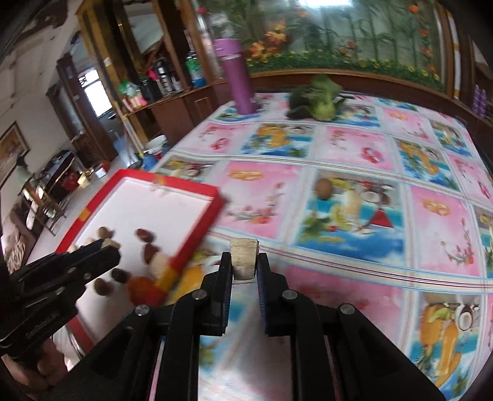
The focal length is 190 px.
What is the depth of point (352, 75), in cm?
78.9
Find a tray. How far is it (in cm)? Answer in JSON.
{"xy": [213, 213], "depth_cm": 22.7}
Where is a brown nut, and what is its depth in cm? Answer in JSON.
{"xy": [323, 187], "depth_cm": 20.5}
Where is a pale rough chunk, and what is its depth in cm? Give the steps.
Pixel: (244, 255)
Edge pixels: (244, 238), (244, 280)
Apparent size = 280 - 238 = 42 px
True size ≈ 2.7 cm
Distance = focal length · true size / apparent size = 190 · 2.7 / 42 = 12.2 cm
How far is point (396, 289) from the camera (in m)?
0.12
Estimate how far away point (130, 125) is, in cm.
164.3
